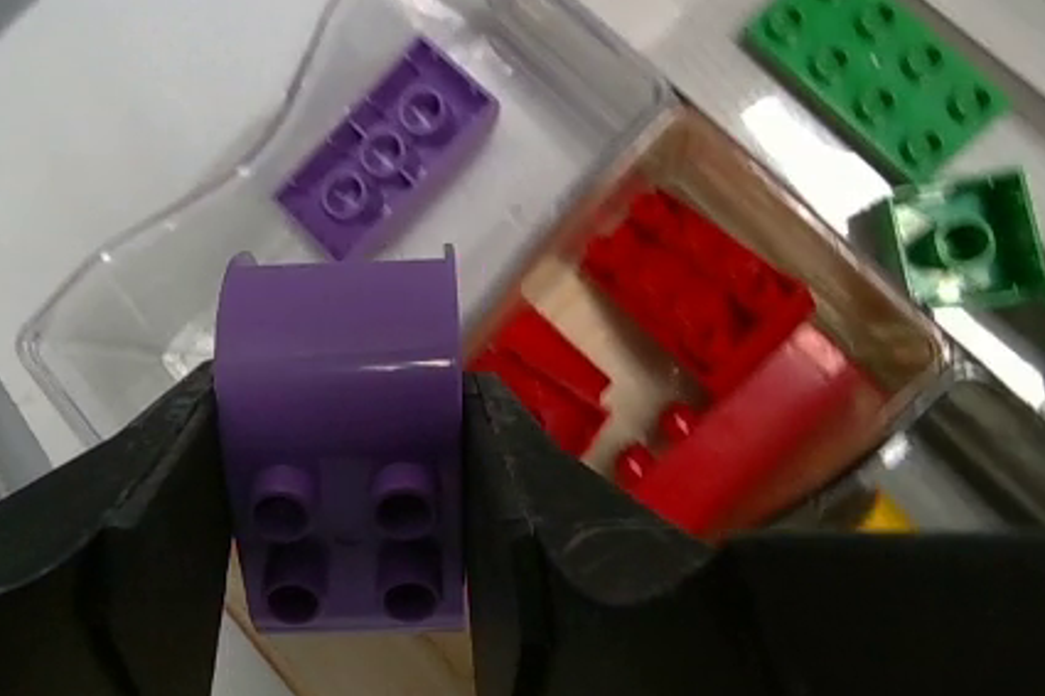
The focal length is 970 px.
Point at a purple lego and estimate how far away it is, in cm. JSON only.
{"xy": [340, 365], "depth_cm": 12.1}
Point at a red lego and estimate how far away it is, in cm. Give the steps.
Position in the image: (694, 291)
Edge pixels: (647, 334), (736, 242)
Size in the image = √((736 - 647)² + (334 - 242)²) = 128 px
True size ≈ 3.1 cm
Depth = focal length · true size / size in the image = 970 · 3.1 / 128 = 23.5 cm
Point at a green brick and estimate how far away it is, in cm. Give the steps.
Position in the image: (891, 87)
Edge pixels: (830, 118), (919, 20)
Size in the image = √((919 - 830)² + (118 - 20)²) = 132 px
True size ≈ 3.4 cm
Depth = focal length · true size / size in the image = 970 · 3.4 / 132 = 25.0 cm
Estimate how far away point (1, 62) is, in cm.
33.3
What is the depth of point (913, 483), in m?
0.256
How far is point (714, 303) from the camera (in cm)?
23.4
